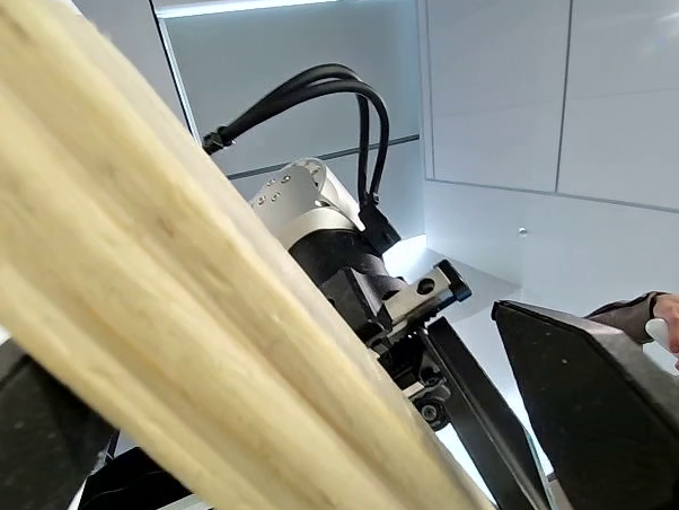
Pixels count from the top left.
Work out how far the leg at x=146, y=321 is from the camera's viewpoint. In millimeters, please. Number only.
68

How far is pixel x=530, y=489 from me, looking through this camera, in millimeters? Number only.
121

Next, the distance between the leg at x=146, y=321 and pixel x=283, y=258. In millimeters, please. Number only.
31

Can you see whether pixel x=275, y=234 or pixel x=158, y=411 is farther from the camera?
pixel x=275, y=234

